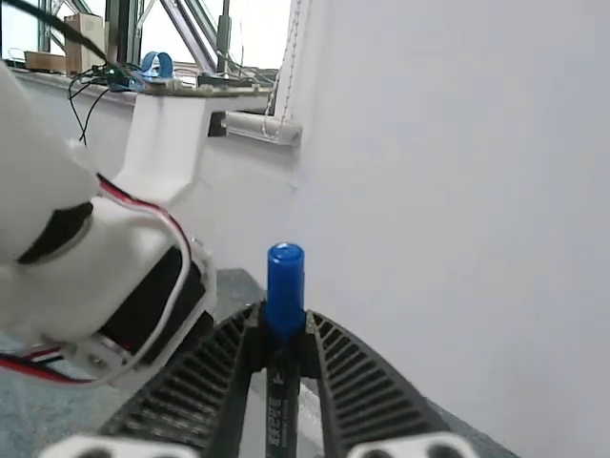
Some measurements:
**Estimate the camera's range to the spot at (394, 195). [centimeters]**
51.3

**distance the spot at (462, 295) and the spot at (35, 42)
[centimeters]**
203.0

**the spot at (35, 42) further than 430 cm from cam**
no

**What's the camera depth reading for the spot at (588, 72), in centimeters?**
36.8

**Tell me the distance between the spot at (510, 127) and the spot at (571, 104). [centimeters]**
5.4

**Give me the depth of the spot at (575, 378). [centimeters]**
38.5

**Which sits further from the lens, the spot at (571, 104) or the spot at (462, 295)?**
spot at (462, 295)

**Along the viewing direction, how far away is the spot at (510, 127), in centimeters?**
41.6

